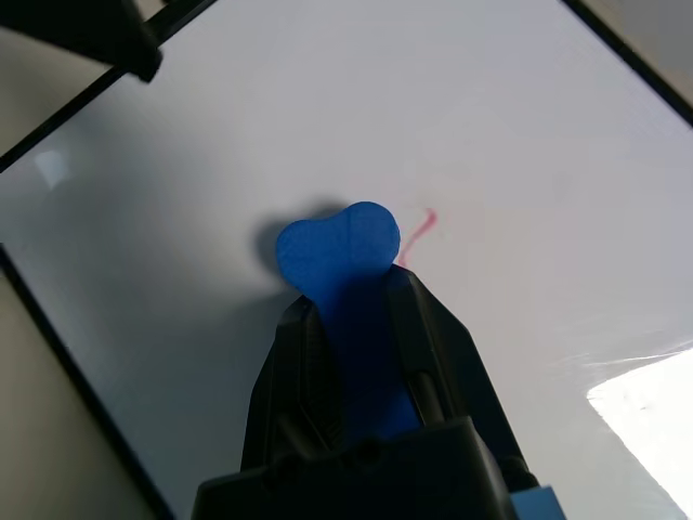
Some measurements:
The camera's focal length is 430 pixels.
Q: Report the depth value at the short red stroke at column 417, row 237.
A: 0.165 m
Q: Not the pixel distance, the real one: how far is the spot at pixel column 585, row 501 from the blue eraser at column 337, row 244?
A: 0.137 m
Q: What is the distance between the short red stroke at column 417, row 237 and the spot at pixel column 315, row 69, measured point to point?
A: 0.079 m
